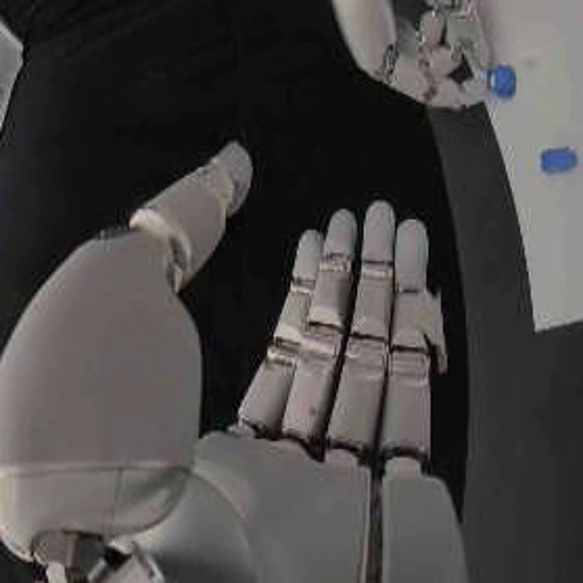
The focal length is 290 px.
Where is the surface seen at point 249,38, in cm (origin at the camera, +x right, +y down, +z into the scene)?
(-9.8, -62.1, 74.6)

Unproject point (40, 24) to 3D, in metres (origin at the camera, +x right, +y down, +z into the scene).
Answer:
(-1.434, -1.330, 0.967)

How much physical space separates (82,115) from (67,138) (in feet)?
0.306

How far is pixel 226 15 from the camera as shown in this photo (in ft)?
2.576

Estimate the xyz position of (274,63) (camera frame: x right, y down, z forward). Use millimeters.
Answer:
(-24, -508, 709)

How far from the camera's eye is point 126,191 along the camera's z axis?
71.5 cm

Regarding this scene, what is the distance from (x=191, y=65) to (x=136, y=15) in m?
0.490

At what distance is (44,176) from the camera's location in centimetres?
78.5

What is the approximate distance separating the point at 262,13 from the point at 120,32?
654 millimetres

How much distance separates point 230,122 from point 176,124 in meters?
0.177

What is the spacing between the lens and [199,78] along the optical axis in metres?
0.749

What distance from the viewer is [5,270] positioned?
0.738m

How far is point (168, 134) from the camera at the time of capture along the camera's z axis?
0.727 m

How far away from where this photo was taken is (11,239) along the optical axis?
759mm

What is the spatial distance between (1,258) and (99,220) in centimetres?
59.3

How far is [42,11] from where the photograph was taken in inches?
36.18

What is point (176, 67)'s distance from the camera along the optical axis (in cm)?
77.4

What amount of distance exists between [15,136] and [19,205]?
16.83 inches
